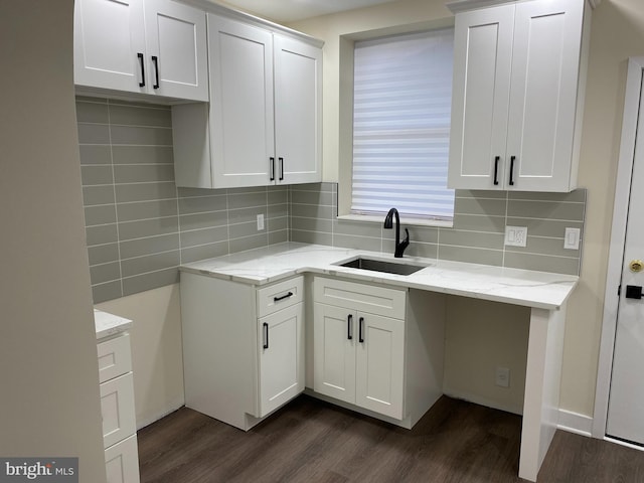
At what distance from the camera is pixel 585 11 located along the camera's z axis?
2.20 meters

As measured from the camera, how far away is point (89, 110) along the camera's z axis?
92.0 inches

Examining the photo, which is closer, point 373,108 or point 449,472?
point 449,472

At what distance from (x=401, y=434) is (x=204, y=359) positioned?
48.5 inches

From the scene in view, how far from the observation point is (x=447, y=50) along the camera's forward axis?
9.87 ft

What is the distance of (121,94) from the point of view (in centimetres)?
227

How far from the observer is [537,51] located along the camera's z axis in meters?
2.28

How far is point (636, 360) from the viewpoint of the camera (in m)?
2.54

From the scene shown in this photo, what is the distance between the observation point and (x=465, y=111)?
2.51 metres

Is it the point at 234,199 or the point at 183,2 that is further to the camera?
the point at 234,199

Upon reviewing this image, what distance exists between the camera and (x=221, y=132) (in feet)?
8.67

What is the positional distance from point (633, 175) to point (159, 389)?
9.36ft

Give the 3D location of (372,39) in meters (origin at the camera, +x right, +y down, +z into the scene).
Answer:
(0.35, -1.38, 3.27)

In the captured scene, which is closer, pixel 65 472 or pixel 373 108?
pixel 65 472

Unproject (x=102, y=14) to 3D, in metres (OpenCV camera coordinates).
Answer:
(-0.94, -0.97, 2.04)

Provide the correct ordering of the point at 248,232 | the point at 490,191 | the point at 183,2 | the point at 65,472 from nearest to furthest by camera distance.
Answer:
1. the point at 65,472
2. the point at 183,2
3. the point at 490,191
4. the point at 248,232

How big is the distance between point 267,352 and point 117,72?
1.60m

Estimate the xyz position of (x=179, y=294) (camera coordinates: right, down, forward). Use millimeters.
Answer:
(-865, 321, 2910)

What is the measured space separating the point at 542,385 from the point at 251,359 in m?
1.48

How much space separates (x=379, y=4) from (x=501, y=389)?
2.52 m

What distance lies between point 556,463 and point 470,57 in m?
2.13

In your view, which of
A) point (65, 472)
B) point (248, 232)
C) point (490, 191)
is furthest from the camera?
point (248, 232)

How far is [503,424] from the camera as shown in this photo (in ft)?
9.29
